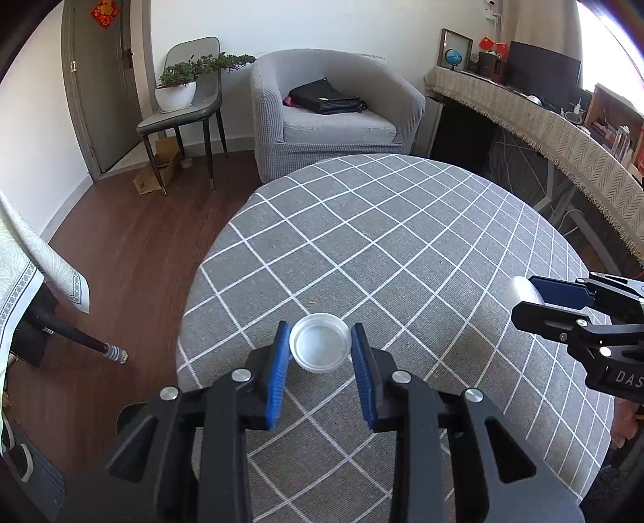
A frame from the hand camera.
Q1. Find the real distance, not the image one, between the white plastic lid seen at (320, 348) and point (156, 356). Give it in inches.
A1. 28.6 inches

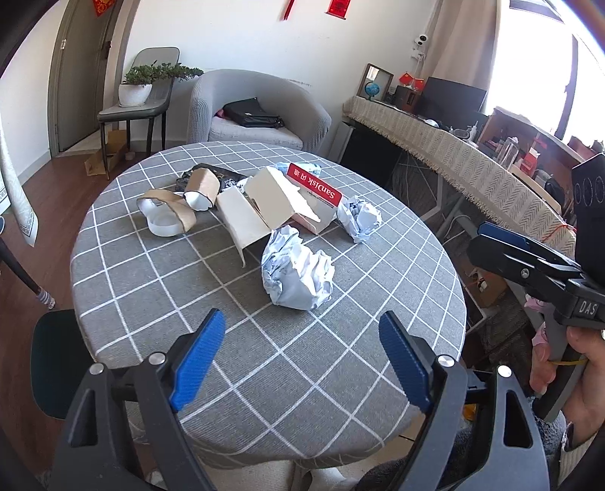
Q2. Find the real distance, not the image one, between the crumpled white paper ball seen at (299, 270) and the long cloth-covered desk seen at (454, 151). Give it in inches.
A2. 36.8 inches

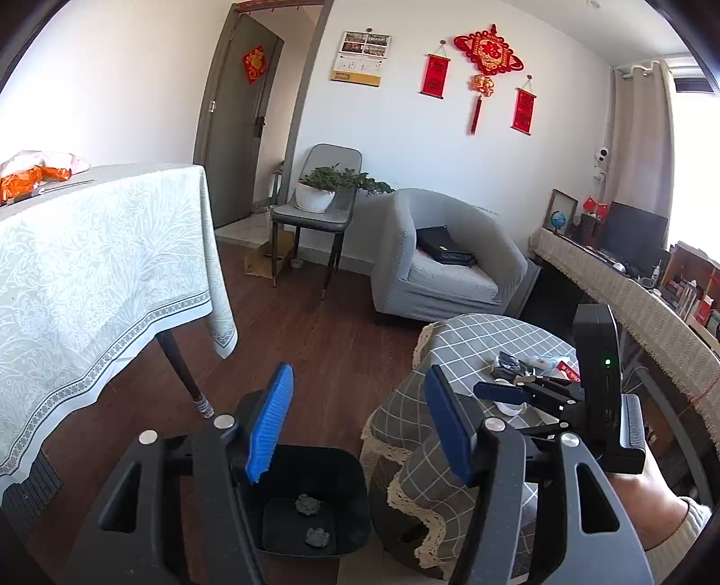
Q3. Find the real distance, not the image one, between the black trash bin seen at (347, 477) and point (320, 294). Give it in inches.
A3. 45.6 inches

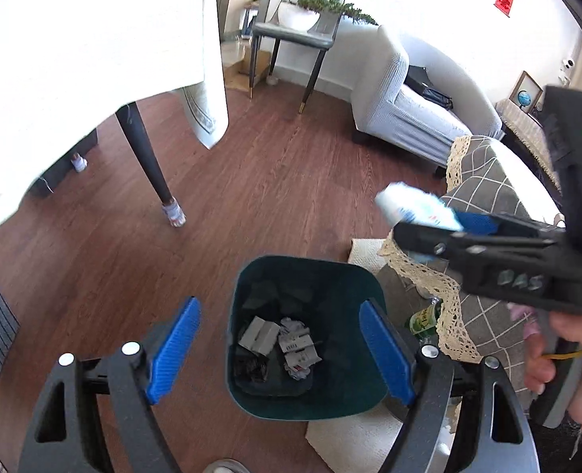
Q4. Find the real distance, not the image one, between the brown wood floor seen at (281, 178) and point (192, 42). Give it in inches.
A4. 24.8 inches

